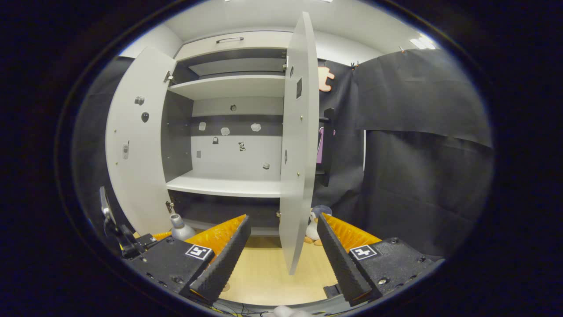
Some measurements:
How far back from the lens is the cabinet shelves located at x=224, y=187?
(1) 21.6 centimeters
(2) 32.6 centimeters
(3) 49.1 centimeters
3
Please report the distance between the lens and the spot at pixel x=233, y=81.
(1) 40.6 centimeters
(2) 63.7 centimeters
1
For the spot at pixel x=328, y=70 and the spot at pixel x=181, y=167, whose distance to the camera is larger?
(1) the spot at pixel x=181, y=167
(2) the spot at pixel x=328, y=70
2
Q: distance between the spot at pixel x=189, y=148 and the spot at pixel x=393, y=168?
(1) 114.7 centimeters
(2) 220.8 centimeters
1
